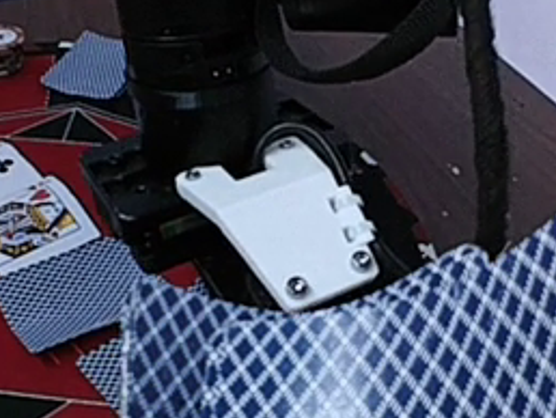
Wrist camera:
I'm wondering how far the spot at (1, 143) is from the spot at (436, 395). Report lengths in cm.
About 44.1 centimeters.

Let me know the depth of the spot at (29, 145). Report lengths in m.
About 0.471 meters.

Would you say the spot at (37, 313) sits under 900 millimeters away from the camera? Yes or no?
Yes.

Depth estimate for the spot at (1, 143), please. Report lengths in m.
About 0.464 meters.

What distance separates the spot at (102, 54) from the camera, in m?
About 0.560 meters.

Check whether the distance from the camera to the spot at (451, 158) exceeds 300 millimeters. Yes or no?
Yes.

